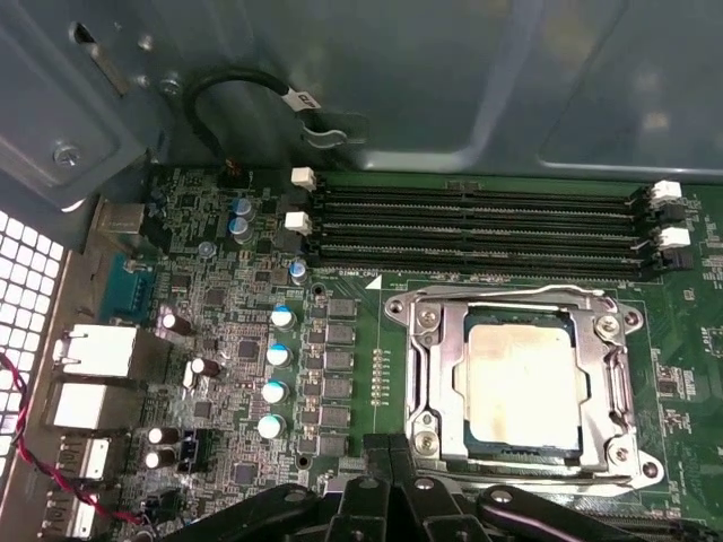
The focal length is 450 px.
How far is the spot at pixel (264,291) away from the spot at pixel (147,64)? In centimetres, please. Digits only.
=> 9.1
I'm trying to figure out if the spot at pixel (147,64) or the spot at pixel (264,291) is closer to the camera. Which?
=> spot at pixel (147,64)
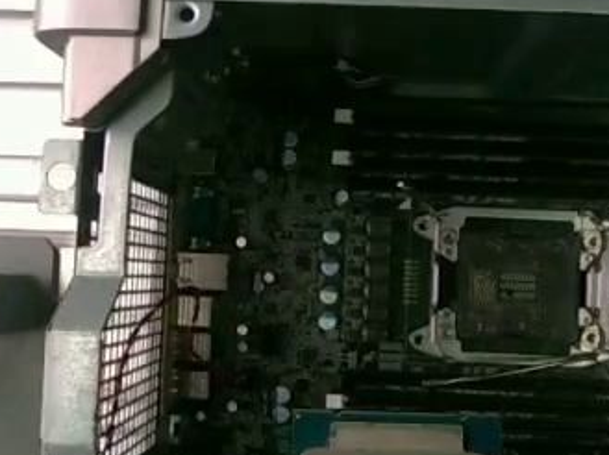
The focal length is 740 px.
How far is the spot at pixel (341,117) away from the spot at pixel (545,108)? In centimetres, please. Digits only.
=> 10.2
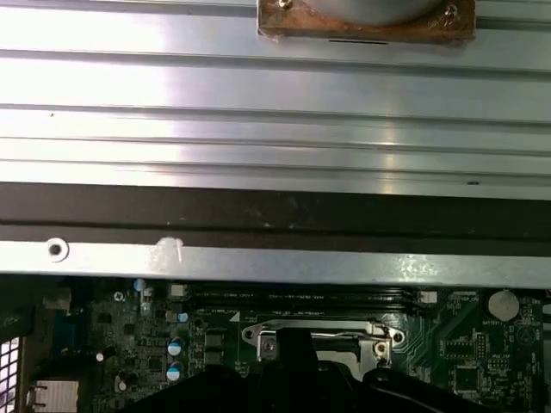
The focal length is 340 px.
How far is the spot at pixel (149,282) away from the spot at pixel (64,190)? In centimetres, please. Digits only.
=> 15.7
